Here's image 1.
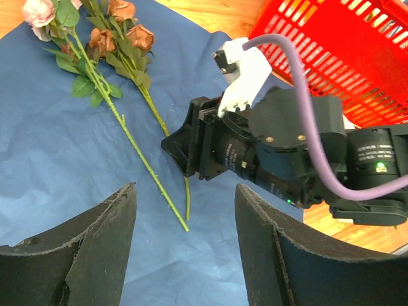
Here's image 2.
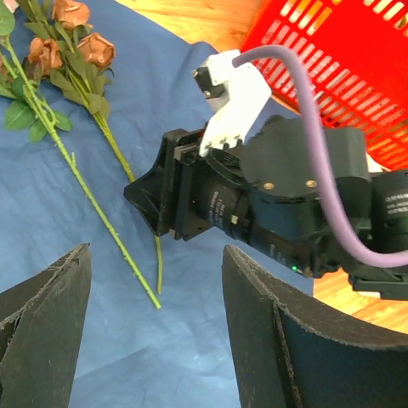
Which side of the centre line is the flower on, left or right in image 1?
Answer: left
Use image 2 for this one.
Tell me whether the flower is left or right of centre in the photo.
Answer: left
